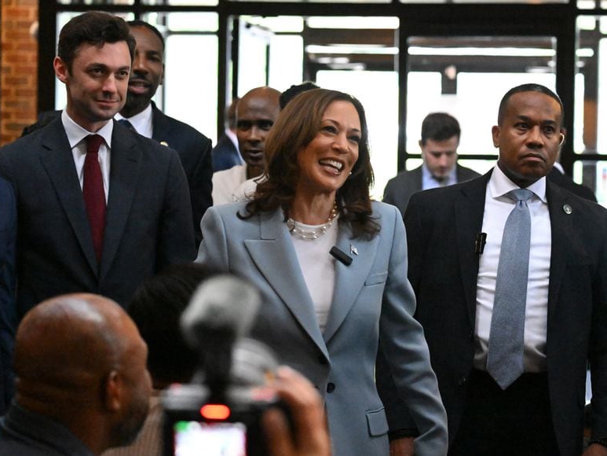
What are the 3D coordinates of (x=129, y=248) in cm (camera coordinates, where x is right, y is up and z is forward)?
(-56, -6, 415)

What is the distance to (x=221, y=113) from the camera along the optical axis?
32.3 feet

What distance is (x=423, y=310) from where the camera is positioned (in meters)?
4.59

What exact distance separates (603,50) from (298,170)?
20.8ft

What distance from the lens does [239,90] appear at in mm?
9869

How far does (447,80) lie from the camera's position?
32.0 feet

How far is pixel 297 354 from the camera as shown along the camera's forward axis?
367 cm

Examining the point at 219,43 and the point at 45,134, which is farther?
the point at 219,43

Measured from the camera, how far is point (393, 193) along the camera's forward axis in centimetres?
767

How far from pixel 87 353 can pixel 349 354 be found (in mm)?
1795

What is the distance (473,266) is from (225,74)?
18.5 feet

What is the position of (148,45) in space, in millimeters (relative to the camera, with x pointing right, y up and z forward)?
(-672, 789, 5580)

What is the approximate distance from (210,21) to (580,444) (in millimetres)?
6134

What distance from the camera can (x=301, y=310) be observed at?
143 inches

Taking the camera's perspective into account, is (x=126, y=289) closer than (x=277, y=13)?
Yes

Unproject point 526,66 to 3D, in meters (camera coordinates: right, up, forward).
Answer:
(1.69, 1.22, 9.71)

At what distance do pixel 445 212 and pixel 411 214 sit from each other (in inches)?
5.6

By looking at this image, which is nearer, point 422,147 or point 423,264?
point 423,264

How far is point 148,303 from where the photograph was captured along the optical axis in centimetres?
227

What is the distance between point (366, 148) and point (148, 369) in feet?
6.51

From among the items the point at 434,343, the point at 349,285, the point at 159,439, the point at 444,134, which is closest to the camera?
the point at 159,439

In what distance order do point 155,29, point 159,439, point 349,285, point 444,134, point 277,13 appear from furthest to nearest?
1. point 277,13
2. point 444,134
3. point 155,29
4. point 349,285
5. point 159,439

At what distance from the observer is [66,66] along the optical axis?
14.4ft
